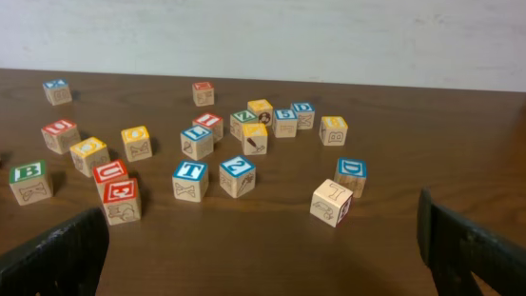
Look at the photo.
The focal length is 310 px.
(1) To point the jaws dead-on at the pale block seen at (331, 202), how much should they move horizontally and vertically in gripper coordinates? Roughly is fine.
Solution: Move 3 inches right and 5 inches down.
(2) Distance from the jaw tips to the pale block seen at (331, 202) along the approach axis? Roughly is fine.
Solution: 7 inches along the approach axis.
